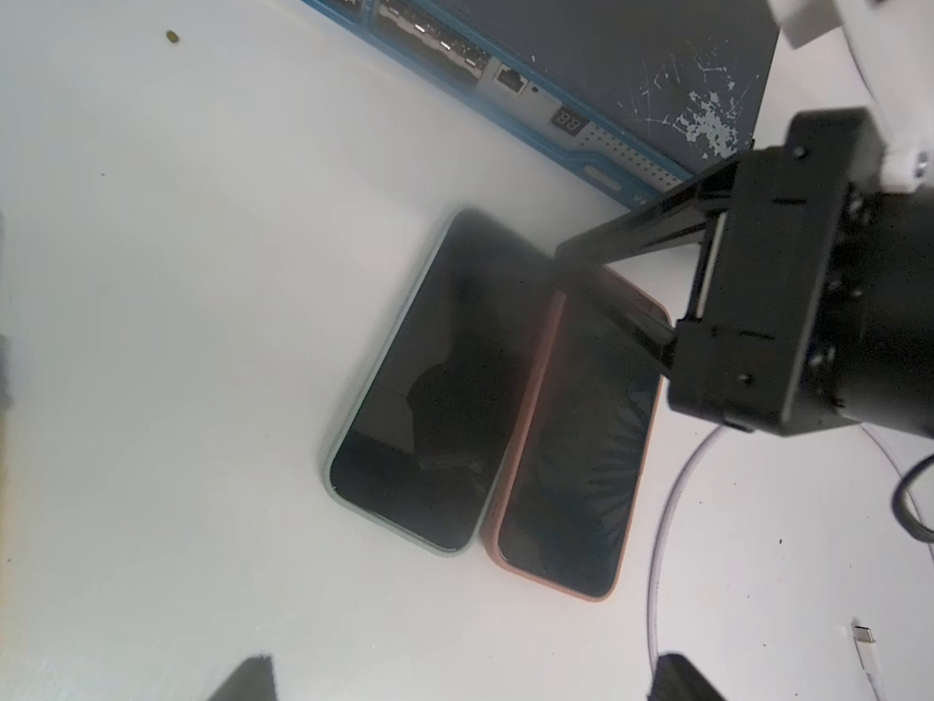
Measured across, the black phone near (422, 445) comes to 67 mm.
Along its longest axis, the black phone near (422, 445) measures 146 mm.
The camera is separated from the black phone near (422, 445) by 243 mm.
